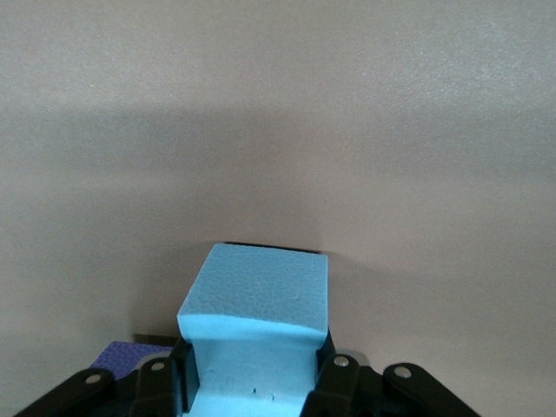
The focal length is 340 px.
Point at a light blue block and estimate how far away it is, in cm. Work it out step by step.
Pixel: (254, 313)
Edge pixels: (180, 330), (327, 330)
Size in the image = 327 - 180 = 147 px
True size ≈ 5.4 cm
Distance from the camera = focal length · true size / size in the image = 340 · 5.4 / 147 = 12.5 cm
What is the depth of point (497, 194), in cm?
16.2
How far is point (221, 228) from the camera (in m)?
0.179
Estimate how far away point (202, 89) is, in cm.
16.0
